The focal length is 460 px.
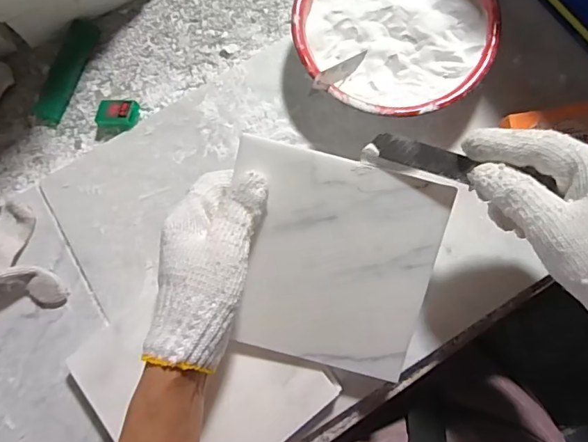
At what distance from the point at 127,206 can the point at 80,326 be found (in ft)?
0.349

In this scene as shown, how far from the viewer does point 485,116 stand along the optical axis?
0.397 metres

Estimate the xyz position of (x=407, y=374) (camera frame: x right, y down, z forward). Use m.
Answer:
(0.094, 0.126, 0.381)

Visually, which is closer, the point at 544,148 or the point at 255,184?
the point at 544,148

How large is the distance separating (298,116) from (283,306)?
173 millimetres

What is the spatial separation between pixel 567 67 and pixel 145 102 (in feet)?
1.281

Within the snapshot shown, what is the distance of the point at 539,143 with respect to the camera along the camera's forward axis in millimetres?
261

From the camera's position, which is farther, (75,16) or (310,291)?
(75,16)

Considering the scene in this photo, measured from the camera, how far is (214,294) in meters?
0.290

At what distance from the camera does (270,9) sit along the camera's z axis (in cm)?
44.8

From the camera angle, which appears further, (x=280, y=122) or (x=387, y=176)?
(x=280, y=122)

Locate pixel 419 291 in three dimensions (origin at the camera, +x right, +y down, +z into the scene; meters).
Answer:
(0.090, 0.050, 0.329)

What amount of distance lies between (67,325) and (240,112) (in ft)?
0.764

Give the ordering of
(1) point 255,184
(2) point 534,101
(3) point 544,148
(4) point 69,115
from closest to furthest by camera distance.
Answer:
1. (3) point 544,148
2. (1) point 255,184
3. (2) point 534,101
4. (4) point 69,115

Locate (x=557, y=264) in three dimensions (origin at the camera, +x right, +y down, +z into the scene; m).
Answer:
(0.150, 0.025, 0.254)

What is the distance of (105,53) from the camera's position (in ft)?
1.499

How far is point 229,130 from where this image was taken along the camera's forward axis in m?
0.419

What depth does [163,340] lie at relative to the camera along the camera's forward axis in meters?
0.287

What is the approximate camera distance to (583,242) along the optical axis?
0.244m

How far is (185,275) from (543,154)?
22.7cm

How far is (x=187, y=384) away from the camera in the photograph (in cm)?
29.3

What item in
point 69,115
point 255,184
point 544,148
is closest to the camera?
point 544,148

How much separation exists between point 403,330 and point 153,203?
238 millimetres
